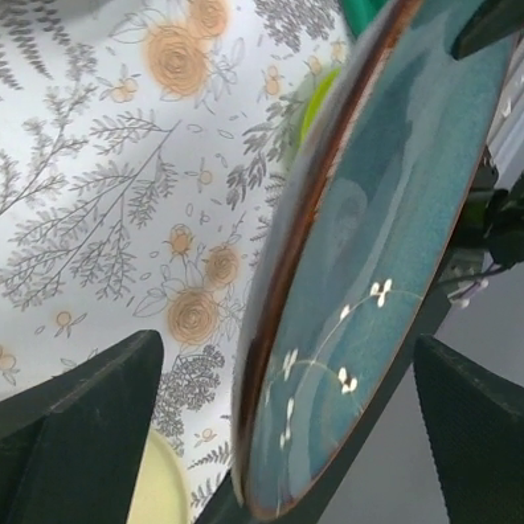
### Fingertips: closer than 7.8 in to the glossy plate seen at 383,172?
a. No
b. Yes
b

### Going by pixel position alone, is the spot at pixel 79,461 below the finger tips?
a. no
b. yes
b

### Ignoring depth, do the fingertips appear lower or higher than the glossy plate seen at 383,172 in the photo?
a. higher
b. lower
b

